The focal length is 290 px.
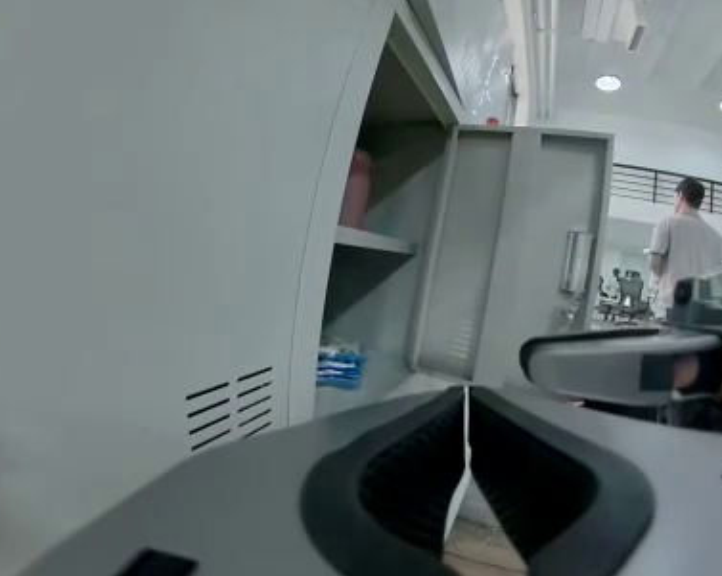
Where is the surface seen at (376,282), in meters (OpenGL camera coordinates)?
(0.028, 0.010, -0.557)

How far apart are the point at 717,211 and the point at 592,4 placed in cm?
477.9

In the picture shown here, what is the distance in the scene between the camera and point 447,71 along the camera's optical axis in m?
0.32

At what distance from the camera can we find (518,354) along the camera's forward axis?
1.240 feet

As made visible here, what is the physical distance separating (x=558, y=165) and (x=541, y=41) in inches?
231.95

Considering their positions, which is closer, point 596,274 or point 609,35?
point 596,274

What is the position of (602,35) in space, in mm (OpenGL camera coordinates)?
(3753, 4332, -2565)

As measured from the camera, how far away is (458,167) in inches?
16.74

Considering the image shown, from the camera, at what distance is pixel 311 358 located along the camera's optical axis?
0.819 feet

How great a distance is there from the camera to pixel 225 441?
0.18 metres

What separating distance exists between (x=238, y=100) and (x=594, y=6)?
5821mm

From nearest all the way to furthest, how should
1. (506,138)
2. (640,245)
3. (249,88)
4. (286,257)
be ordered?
(249,88) → (286,257) → (506,138) → (640,245)

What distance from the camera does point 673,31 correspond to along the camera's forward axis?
5.248 ft

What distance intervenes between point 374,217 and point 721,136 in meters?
7.81

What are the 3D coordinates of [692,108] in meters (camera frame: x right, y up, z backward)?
(6.243, 3.487, -2.467)

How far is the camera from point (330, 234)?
9.26 inches

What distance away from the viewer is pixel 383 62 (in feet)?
0.95

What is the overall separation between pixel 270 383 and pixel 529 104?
22.843 feet

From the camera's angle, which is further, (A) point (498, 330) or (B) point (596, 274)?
(A) point (498, 330)

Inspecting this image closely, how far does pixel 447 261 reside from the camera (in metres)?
0.45

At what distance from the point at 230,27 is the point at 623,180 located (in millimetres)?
7000

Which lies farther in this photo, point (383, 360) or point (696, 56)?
point (696, 56)

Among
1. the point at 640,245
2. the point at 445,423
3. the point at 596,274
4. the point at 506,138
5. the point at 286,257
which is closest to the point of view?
the point at 445,423
